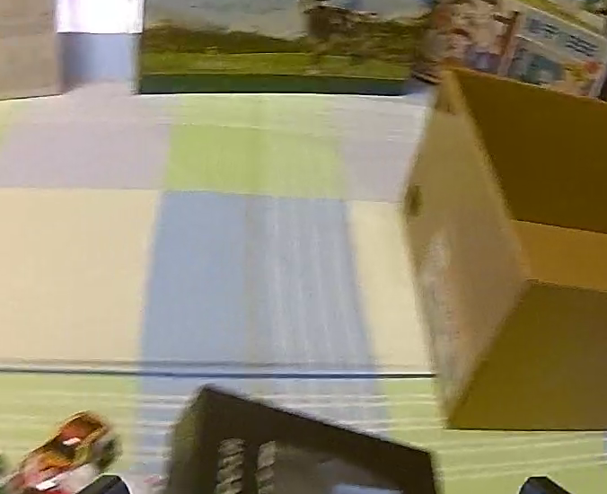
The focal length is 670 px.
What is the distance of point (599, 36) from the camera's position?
1.977 feet

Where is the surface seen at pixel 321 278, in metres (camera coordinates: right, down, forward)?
(0.013, 0.022, 0.464)

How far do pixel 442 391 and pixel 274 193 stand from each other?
0.698ft

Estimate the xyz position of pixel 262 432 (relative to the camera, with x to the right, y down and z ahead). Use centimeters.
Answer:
(-1.8, 8.0, 28.3)

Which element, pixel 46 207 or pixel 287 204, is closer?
pixel 46 207

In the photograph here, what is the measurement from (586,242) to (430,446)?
275 millimetres

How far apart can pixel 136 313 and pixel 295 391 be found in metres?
0.113

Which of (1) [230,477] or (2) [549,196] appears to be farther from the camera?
(2) [549,196]

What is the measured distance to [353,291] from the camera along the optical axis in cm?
46.1

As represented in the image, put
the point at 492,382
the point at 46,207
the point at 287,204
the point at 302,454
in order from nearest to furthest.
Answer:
the point at 302,454 → the point at 492,382 → the point at 46,207 → the point at 287,204

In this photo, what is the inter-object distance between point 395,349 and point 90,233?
0.742ft

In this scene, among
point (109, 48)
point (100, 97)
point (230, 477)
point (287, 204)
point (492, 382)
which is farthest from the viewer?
point (109, 48)

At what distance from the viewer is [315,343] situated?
421 millimetres

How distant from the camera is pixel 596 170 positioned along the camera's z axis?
1.687ft

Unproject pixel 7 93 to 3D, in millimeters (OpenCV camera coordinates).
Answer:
(-271, -146, 566)

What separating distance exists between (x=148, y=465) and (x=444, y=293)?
20.5cm

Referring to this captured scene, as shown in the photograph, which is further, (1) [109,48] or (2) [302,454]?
(1) [109,48]

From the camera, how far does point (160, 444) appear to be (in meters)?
0.348

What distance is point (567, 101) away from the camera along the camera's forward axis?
0.469m

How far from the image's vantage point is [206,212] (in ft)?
1.628

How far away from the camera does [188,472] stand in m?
0.257

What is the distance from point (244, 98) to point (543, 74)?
307 millimetres

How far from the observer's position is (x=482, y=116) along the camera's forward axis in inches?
18.79
